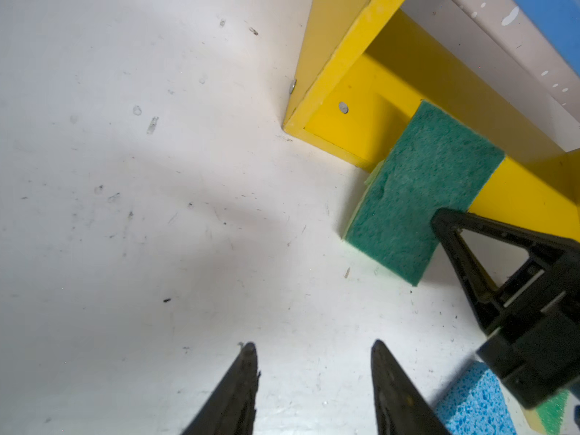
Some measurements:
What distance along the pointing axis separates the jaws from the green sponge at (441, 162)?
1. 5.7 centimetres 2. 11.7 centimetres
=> 2
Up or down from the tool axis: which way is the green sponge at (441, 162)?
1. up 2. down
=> 1
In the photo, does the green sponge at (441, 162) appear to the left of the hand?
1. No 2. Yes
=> 1
